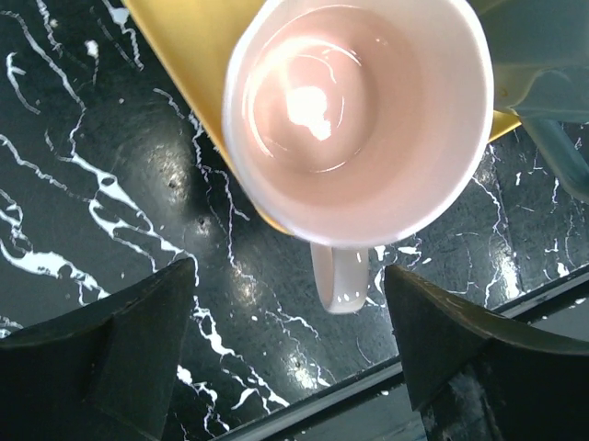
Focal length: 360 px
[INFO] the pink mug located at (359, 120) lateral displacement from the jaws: right 0.036 m
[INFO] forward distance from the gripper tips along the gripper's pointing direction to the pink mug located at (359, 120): 0.087 m
